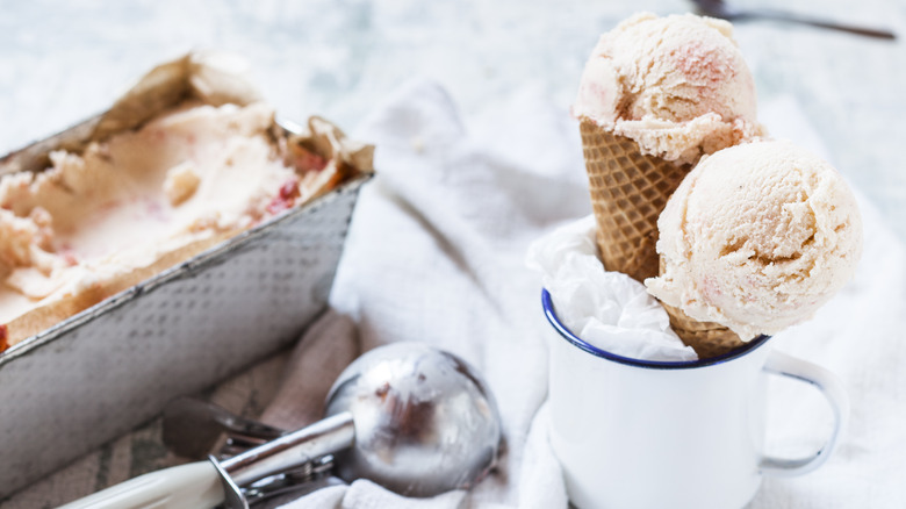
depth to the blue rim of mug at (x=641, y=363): 0.42m
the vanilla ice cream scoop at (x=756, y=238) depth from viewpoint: 0.39m
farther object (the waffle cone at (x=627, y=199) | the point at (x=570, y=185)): the point at (x=570, y=185)
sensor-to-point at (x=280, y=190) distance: 0.57m
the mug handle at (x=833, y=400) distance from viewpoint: 0.45m
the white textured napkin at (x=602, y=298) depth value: 0.44m
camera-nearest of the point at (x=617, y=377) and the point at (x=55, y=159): the point at (x=617, y=377)
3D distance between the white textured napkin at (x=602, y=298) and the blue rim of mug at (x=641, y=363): 0.03m
